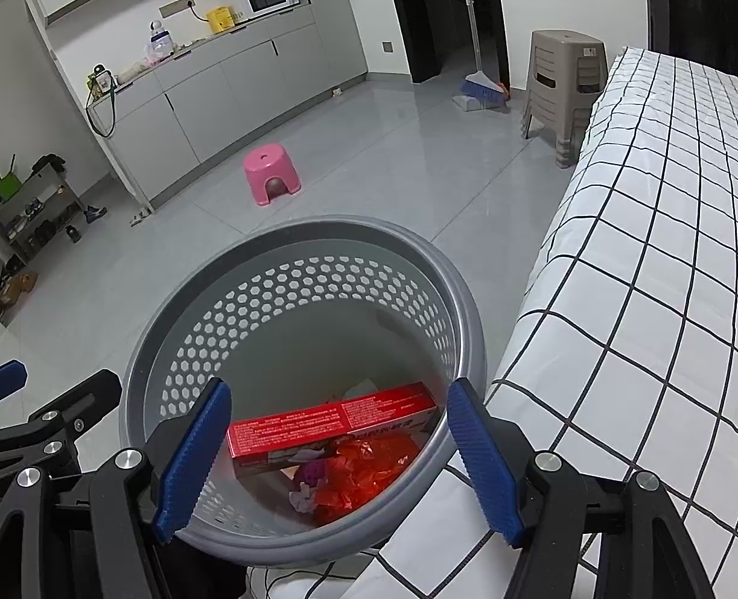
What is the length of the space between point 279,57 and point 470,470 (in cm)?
269.7

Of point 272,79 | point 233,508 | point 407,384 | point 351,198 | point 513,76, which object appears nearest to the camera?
point 233,508

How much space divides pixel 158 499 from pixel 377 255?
253 mm

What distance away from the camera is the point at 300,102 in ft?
7.891

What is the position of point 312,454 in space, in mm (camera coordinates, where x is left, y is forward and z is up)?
(51, 329, -147)

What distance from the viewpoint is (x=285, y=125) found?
2366mm

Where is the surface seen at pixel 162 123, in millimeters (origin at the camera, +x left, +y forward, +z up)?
(1204, 1780, 1057)

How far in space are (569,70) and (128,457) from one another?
1.704 meters

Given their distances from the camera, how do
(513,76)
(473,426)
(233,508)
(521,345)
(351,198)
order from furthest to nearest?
(513,76) → (351,198) → (233,508) → (521,345) → (473,426)

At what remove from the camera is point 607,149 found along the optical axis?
0.902ft

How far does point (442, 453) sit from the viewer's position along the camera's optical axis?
162 mm

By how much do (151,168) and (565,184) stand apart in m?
2.237

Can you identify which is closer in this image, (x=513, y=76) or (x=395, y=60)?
(x=513, y=76)

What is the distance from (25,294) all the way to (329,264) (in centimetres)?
298.6

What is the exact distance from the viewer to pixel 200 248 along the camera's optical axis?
1.616 m

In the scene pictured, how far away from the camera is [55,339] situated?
1.464m

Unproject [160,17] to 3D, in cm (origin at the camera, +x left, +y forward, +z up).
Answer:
(130.6, 159.9, 185.3)

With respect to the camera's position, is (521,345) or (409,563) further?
(521,345)

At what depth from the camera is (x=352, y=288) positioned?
345 mm

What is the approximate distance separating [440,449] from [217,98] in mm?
2439

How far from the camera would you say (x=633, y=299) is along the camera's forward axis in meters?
0.171

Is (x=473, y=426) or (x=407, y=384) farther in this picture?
(x=407, y=384)

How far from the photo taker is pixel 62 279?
6.007ft
